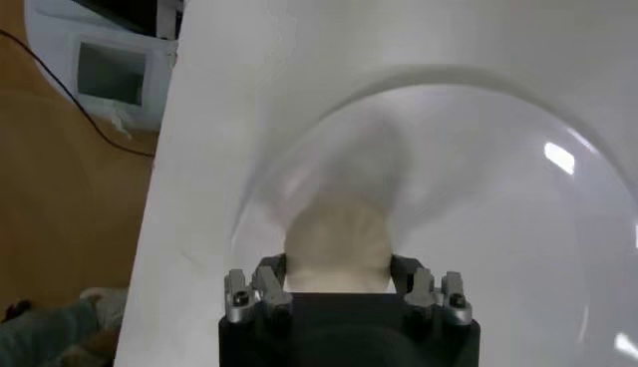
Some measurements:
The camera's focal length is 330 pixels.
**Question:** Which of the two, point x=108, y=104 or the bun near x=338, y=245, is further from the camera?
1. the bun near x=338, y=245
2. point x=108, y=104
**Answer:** 2

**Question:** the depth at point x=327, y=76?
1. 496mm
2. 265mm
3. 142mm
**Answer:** 2

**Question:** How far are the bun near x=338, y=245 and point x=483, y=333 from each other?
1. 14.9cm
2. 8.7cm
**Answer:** 1

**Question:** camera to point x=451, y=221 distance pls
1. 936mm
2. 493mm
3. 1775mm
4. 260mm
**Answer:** 4

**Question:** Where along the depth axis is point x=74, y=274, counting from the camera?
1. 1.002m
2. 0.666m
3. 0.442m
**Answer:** 1

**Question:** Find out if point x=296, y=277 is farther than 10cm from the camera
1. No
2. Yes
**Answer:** 2

